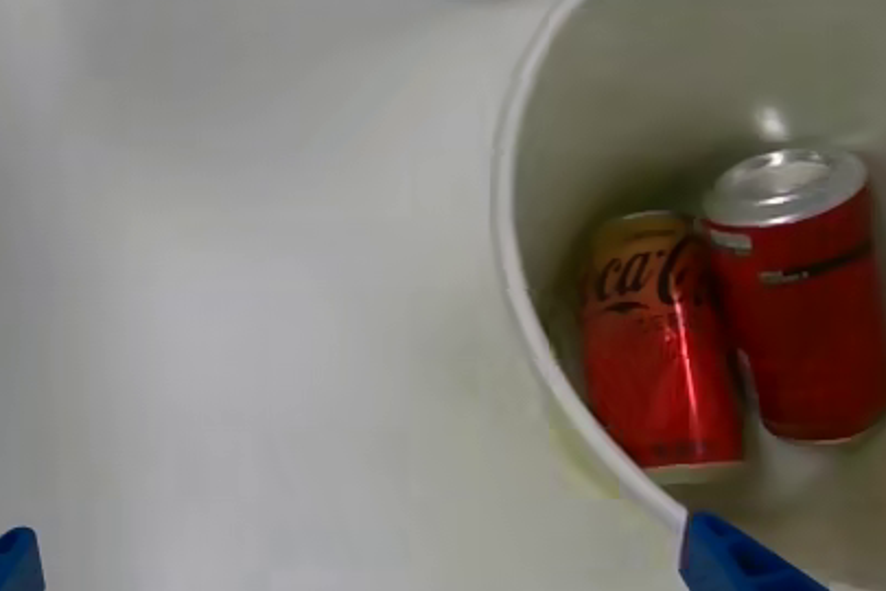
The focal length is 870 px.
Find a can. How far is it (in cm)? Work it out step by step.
Pixel: (803, 298)
Endpoints: (773, 150), (842, 440)
Apparent span = √((842 − 773)² + (440 − 150)²) = 298 px
Physical span ≈ 13.2 cm
Distance = focal length × physical span ÷ apparent span = 870 × 13.2 ÷ 298 = 38.5 cm
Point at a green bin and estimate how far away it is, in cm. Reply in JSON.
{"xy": [593, 60], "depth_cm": 27.5}
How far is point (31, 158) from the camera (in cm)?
52.0
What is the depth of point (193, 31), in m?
0.535
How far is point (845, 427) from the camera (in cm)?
37.6
